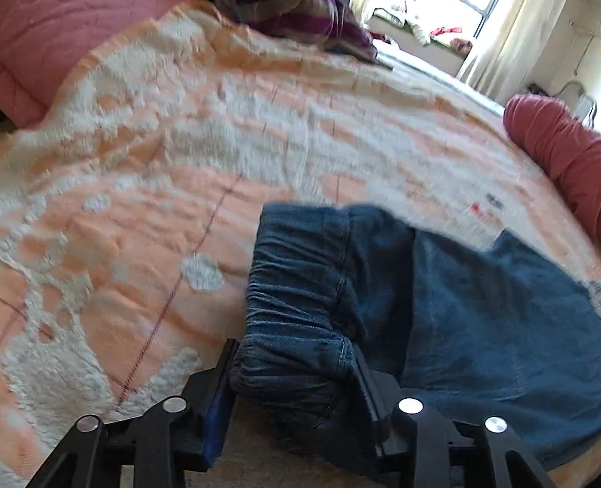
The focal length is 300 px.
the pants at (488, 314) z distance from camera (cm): 16.0
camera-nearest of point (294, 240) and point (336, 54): point (294, 240)
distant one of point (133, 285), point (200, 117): point (200, 117)
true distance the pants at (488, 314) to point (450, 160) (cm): 31.8
